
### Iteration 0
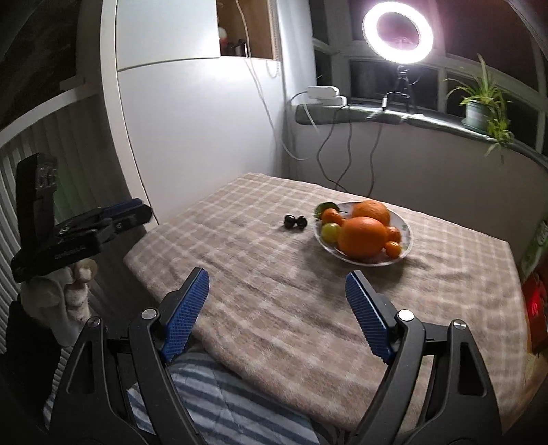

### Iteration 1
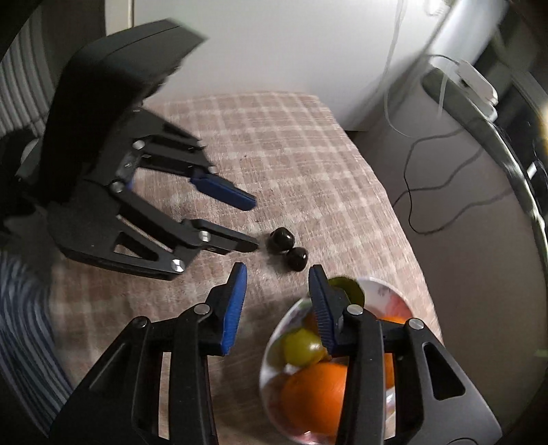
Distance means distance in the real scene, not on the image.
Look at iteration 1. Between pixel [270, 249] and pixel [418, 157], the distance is 475 mm.
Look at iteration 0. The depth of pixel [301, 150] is 854 mm.
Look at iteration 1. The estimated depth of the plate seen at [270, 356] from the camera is 138 mm.
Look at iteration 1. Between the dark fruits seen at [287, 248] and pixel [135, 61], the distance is 190 mm.
